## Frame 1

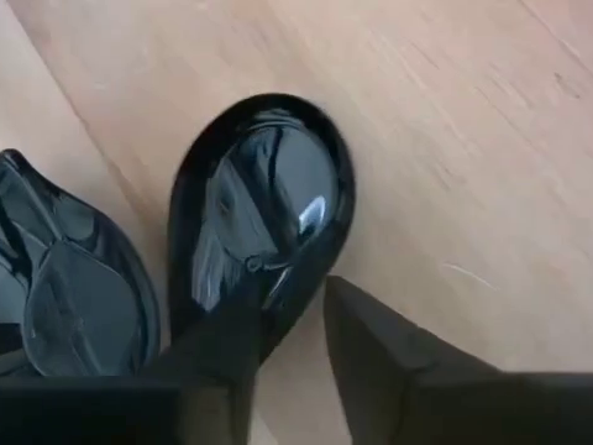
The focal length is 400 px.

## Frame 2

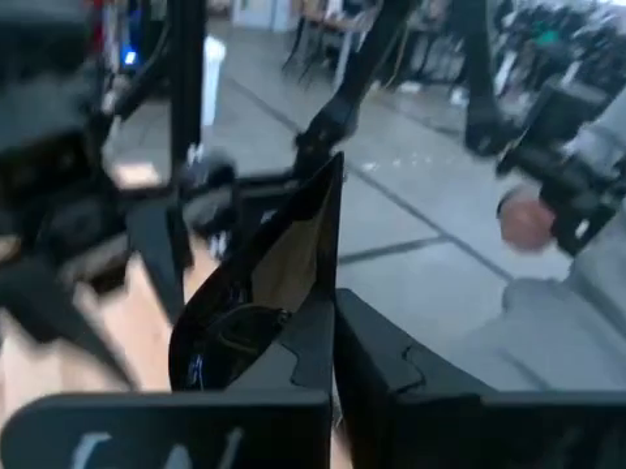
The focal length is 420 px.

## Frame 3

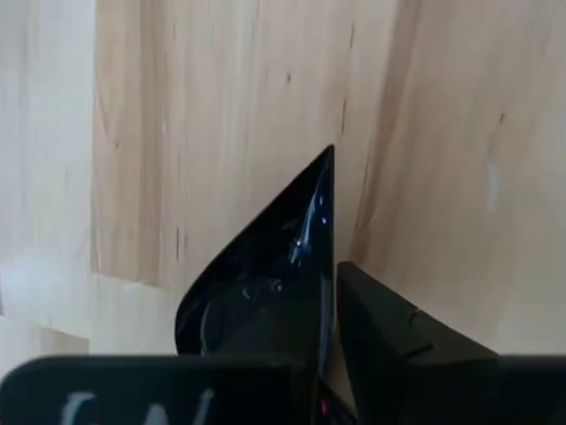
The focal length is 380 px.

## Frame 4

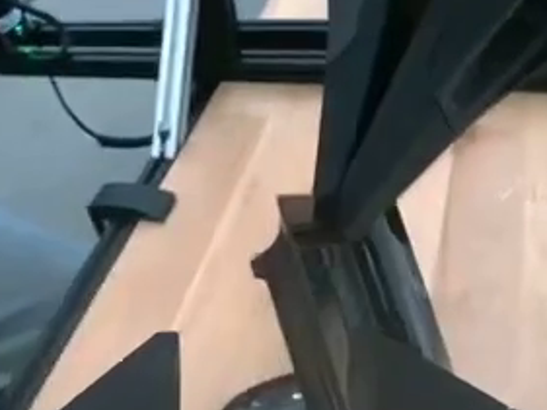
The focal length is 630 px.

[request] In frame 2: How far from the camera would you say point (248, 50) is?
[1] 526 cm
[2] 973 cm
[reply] [1] 526 cm
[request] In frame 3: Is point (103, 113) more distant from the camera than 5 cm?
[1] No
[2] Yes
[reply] [2] Yes
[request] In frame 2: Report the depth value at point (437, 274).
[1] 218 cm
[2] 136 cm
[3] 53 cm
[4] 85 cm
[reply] [1] 218 cm
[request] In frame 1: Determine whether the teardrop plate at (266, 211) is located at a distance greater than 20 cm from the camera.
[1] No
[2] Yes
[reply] [1] No
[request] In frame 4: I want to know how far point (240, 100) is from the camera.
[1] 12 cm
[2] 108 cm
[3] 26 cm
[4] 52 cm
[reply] [4] 52 cm
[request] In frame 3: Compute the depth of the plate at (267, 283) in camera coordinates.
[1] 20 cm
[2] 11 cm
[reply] [2] 11 cm
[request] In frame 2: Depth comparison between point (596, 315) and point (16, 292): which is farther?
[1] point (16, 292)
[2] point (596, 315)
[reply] [2] point (596, 315)
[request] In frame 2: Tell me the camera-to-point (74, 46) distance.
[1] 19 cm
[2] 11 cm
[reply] [1] 19 cm
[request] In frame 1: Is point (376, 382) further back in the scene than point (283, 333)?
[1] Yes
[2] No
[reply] [2] No
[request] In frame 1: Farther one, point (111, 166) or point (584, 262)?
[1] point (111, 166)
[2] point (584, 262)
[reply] [1] point (111, 166)
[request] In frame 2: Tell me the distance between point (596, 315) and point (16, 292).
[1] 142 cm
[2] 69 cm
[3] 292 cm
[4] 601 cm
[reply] [2] 69 cm
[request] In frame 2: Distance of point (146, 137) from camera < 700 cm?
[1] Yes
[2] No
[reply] [1] Yes
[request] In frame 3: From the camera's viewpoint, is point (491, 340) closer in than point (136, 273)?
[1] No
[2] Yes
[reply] [2] Yes
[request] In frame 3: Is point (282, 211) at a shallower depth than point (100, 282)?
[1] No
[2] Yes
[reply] [2] Yes
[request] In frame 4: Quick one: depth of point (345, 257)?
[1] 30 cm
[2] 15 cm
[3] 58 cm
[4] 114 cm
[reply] [2] 15 cm
